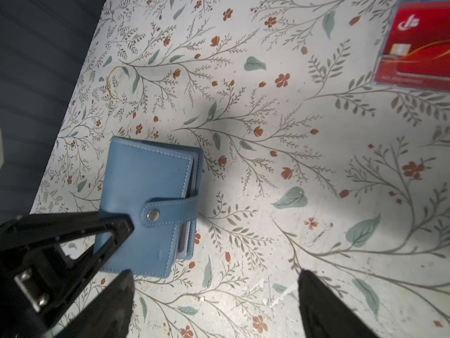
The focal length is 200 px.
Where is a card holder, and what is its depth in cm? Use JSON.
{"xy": [152, 184], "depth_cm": 16.9}
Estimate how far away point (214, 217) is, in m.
0.240
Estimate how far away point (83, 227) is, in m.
0.153
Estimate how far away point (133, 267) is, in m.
0.173
